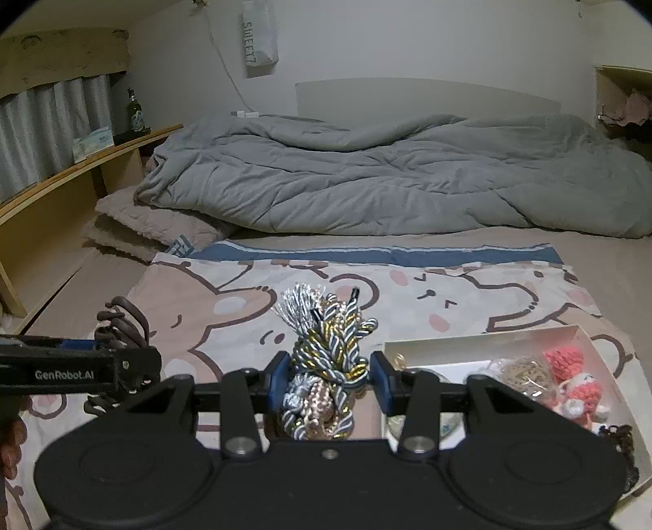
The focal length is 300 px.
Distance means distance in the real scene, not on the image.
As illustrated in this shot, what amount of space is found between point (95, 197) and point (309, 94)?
3.318 ft

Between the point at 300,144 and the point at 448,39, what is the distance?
2.525 ft

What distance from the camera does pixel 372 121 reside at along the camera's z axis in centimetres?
109.3

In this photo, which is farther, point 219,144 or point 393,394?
point 219,144

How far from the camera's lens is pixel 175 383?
8.0cm

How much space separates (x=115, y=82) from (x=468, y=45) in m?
1.694

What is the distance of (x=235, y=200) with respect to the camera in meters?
0.739

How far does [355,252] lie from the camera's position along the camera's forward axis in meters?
0.670

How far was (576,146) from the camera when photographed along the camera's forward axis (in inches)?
30.73

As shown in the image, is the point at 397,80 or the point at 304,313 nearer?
the point at 304,313

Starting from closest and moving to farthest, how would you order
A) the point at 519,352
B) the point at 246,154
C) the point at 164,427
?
the point at 164,427, the point at 519,352, the point at 246,154

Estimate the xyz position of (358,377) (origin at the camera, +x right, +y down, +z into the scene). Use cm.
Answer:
(1.1, 3.9, 12.0)

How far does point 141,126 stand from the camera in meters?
1.063

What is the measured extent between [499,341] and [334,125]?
1036mm

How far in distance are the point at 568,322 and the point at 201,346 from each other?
62.5 centimetres

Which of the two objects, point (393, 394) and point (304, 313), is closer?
point (393, 394)

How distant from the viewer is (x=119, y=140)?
0.926 metres

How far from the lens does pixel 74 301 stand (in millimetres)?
584

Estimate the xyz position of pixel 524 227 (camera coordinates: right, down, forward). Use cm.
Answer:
(53.7, -15.7, 72.0)

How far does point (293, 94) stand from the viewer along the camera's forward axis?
42.48 inches

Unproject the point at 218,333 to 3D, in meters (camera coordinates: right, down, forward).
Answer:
(-0.196, 0.087, 0.490)

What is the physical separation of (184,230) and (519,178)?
945mm

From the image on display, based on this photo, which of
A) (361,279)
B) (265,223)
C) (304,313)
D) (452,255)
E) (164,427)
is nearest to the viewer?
(164,427)
